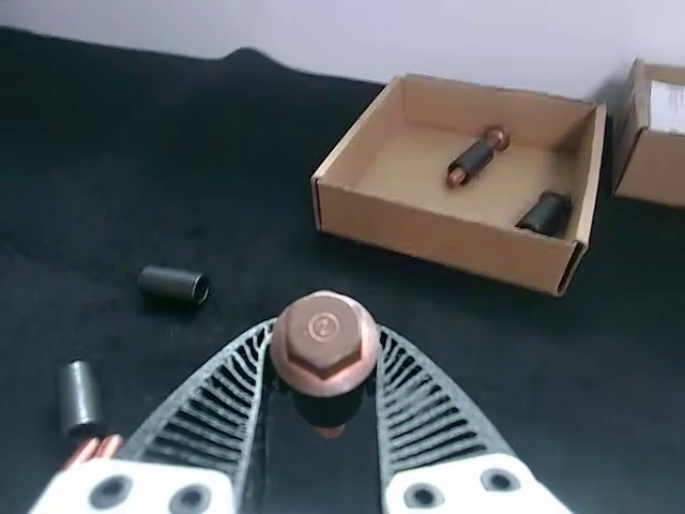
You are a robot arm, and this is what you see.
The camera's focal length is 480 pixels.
Input: Estimate the real-world distance between the cardboard box at x=428, y=230 and the dark sleeve at x=172, y=285. (in inches)
Output: about 5.7 in
Input: Before I do anything, I need to know how wide the dark sleeve at x=172, y=285 is. (in inches)
Output: about 0.7 in
Input: How wide should I open the fingers to get around the cardboard box at x=428, y=230 (inches)?
Output: about 6.0 in
Input: Whats the length of the dark sleeve at x=172, y=285
(in inches)
Output: about 1.5 in
Input: For the copper bolt at x=324, y=341 and the dark sleeve at x=172, y=285, which is farther from the camera?
Output: the dark sleeve
